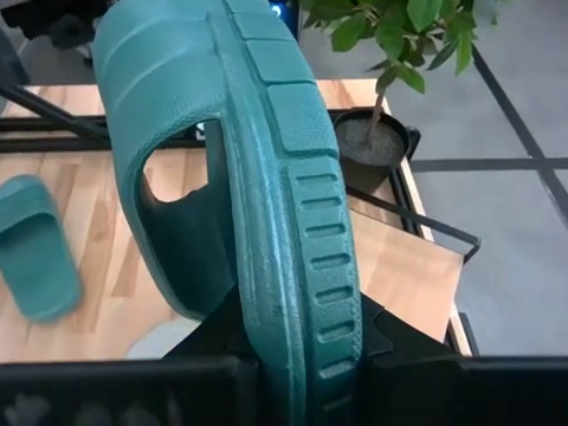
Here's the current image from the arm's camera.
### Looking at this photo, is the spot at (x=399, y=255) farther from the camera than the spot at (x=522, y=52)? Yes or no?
no

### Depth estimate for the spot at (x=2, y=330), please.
48.6 cm

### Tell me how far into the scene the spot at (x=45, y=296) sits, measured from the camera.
48.9 cm

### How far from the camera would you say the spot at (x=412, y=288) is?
39.1 cm

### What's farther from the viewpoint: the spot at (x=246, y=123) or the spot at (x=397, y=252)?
the spot at (x=397, y=252)

